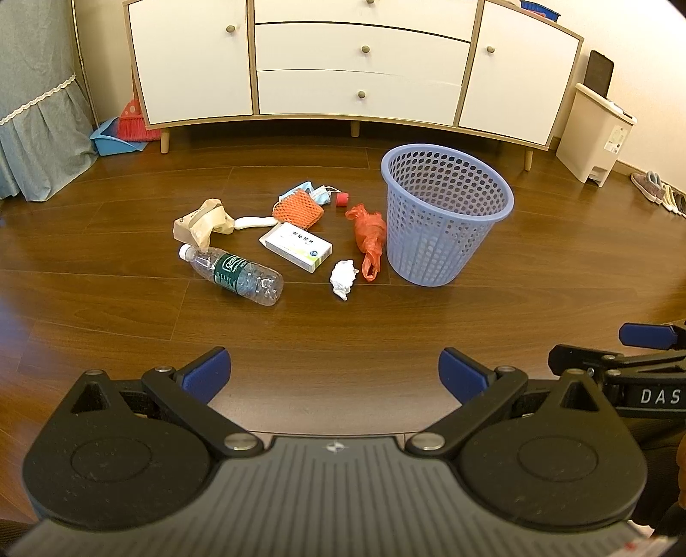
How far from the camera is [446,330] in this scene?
55.8 centimetres

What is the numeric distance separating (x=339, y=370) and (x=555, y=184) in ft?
3.514

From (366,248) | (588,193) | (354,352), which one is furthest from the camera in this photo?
(588,193)

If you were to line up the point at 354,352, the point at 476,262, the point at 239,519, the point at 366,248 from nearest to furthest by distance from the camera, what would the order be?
1. the point at 239,519
2. the point at 354,352
3. the point at 366,248
4. the point at 476,262

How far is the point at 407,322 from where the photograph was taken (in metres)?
0.565

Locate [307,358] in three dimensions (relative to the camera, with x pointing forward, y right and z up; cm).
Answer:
(50.7, -4.4, -13.4)

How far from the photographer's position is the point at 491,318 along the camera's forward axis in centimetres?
58.2

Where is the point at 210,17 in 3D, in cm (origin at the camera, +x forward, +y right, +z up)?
(59.3, -33.0, 68.7)

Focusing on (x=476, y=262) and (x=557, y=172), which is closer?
(x=476, y=262)

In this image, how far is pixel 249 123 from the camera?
1.090 metres

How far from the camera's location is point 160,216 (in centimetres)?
72.3

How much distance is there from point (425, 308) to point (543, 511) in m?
0.570

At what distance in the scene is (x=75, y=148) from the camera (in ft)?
2.737

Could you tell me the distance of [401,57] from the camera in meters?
0.716

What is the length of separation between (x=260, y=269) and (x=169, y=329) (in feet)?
0.667

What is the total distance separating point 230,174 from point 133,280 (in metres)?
0.424

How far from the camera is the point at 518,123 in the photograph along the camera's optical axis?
33.06 inches

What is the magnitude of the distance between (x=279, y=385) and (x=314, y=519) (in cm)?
45.9

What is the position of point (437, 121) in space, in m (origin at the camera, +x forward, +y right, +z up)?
(0.869, 0.314, 0.474)

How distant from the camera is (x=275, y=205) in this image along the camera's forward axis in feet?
2.279

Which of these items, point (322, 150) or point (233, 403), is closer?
point (233, 403)

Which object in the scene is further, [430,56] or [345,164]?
[345,164]

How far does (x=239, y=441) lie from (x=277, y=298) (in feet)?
1.677
